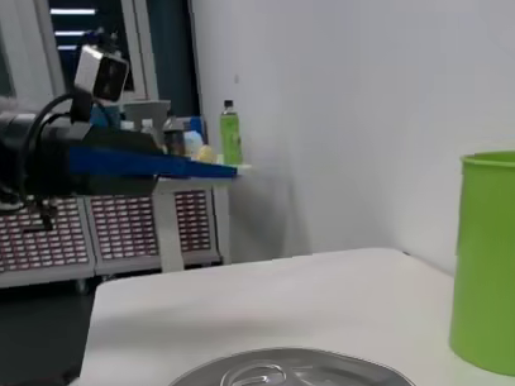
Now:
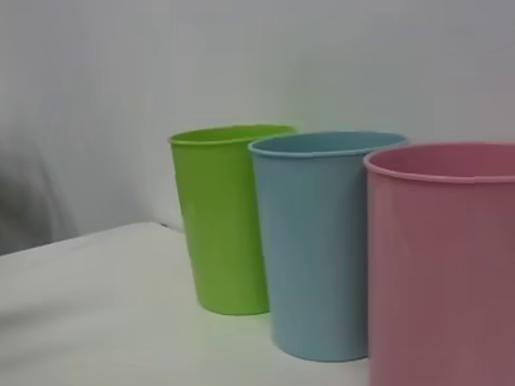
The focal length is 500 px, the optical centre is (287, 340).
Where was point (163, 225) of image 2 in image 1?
[406, 254]
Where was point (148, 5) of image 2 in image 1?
[447, 20]
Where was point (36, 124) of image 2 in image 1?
[294, 144]
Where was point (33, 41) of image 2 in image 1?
[311, 66]
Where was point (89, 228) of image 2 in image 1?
[322, 246]
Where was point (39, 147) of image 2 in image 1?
[292, 165]
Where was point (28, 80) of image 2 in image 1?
[297, 103]
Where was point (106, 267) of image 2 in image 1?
[347, 289]
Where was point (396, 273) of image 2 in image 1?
out of view
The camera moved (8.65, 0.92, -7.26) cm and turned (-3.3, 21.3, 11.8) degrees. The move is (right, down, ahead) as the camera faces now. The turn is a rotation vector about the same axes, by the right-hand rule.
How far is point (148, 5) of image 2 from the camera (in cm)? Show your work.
Same point in image 1: (447, 20)
Lens distortion: too large to triangulate
Estimated depth ~ 84.3 cm
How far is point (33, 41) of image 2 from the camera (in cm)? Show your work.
Same point in image 1: (311, 66)
Lens distortion: too large to triangulate
Estimated depth ~ 130.8 cm
